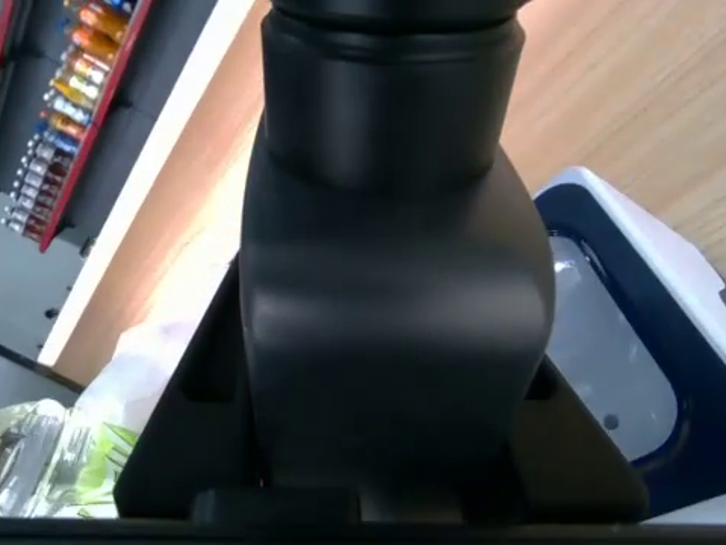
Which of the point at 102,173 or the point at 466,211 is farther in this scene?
the point at 102,173

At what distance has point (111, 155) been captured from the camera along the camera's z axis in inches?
81.90

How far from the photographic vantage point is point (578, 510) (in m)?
0.068

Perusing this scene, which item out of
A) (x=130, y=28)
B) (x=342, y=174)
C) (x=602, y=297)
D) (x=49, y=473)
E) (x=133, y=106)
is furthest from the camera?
(x=133, y=106)

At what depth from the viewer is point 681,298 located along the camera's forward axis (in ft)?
0.395

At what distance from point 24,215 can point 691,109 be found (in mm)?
2328

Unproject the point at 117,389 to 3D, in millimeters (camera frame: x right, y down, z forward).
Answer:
(-160, 77, 310)

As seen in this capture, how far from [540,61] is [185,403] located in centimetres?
31.3

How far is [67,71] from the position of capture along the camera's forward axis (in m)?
1.653

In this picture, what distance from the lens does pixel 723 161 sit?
0.649 ft

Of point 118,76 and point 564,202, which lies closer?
point 564,202

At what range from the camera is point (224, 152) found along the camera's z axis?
19.40 inches

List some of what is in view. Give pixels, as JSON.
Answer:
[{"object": "black bottle", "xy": [386, 288]}]

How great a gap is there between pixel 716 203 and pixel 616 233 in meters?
0.082

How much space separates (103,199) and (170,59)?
28.10 inches

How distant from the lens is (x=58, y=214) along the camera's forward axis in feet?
6.409

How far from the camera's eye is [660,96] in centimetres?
23.3

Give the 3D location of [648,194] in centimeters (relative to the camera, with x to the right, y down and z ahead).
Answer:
(11.8, -3.2, 21.7)
